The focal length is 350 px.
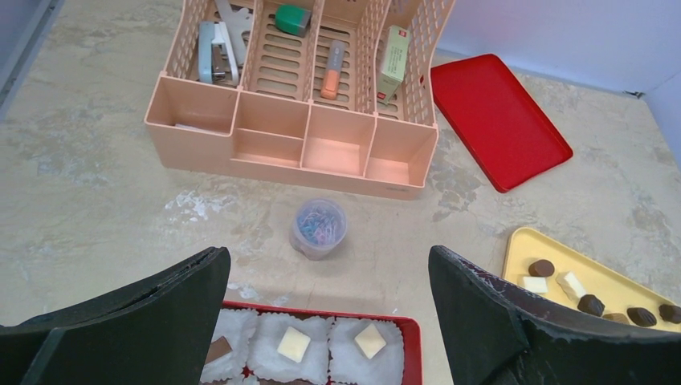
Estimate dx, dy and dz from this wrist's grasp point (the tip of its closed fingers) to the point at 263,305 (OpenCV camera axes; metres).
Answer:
(-0.074, 0.083, 0.191)

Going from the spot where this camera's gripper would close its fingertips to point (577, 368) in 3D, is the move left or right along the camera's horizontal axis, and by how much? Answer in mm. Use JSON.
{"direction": "right", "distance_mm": 45}

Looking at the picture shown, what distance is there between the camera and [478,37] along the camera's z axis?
0.64 meters

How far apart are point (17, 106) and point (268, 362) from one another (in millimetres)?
411

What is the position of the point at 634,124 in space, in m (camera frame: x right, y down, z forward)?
(0.601, -0.149, 0.712)

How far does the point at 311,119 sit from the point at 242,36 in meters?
0.21

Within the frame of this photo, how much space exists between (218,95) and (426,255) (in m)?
0.32

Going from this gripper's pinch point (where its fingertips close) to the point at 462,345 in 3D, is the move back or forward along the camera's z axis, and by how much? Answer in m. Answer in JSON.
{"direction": "back", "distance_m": 0.041}

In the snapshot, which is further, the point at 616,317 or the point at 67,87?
the point at 616,317

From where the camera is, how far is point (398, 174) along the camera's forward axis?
19.47 inches

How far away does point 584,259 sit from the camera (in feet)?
1.67

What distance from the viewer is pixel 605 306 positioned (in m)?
0.49

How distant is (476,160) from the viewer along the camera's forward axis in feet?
1.80

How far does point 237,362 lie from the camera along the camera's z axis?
329 millimetres

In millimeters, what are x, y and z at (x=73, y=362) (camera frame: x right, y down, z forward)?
(-50, 31, 63)

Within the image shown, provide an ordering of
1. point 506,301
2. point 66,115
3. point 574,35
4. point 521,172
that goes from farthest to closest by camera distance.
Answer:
point 574,35, point 521,172, point 66,115, point 506,301

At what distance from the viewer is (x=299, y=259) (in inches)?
16.10

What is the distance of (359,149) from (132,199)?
279mm

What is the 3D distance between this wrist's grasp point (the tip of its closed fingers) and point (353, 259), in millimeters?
284

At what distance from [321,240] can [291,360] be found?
124 mm

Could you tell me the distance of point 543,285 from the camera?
0.46 meters

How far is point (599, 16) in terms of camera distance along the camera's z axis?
1.981ft

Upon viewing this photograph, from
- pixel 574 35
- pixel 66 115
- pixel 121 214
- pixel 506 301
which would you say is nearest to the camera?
pixel 506 301

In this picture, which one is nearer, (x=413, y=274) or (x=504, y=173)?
(x=413, y=274)

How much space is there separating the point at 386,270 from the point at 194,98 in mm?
305

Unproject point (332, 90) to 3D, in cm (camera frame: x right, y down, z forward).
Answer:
(-1.9, -15.6, 50.8)
